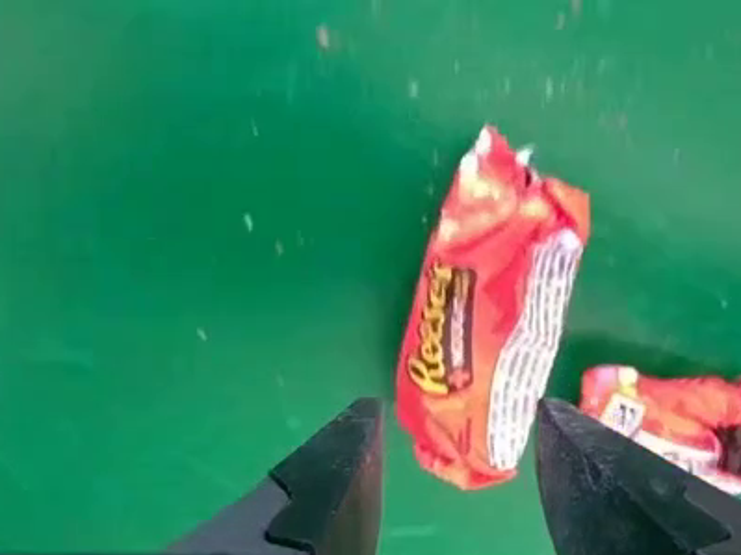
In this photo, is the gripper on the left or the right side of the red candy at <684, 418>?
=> left
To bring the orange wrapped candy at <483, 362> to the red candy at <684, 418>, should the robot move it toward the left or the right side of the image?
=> right
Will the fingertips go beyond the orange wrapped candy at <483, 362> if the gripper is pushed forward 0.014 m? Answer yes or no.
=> no
